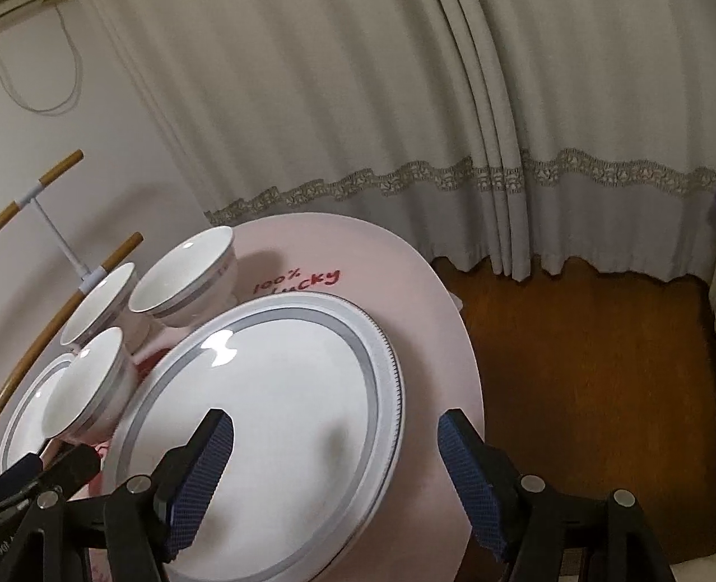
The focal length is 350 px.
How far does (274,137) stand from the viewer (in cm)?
119.9

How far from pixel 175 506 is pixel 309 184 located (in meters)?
1.347

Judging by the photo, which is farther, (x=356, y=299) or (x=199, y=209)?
(x=199, y=209)

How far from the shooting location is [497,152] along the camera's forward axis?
87.6 centimetres

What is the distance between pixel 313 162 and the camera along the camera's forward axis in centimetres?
123.0

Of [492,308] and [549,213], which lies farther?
[492,308]

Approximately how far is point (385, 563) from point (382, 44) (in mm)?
1070

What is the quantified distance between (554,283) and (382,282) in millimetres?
1059

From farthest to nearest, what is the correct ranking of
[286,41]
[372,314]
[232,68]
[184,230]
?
[184,230] → [232,68] → [286,41] → [372,314]

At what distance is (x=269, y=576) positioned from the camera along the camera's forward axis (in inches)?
3.81

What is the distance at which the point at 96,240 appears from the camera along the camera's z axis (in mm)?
1293

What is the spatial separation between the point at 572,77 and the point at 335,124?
772 millimetres

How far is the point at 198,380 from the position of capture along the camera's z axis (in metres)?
0.220

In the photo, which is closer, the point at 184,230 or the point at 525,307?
the point at 525,307

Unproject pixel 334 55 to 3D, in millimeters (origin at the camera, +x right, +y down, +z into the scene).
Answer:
(-56, -725, 874)

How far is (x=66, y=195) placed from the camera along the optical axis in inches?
44.10

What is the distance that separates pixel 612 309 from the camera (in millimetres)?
904

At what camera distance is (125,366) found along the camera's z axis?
21.1cm

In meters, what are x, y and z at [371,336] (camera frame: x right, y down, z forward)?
(0.007, 0.023, 0.173)

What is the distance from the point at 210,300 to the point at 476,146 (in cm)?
90.4

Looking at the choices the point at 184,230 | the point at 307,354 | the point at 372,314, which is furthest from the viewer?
the point at 184,230

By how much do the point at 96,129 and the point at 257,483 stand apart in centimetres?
183.3

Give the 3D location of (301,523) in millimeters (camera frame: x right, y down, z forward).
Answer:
(-24, 104, 128)
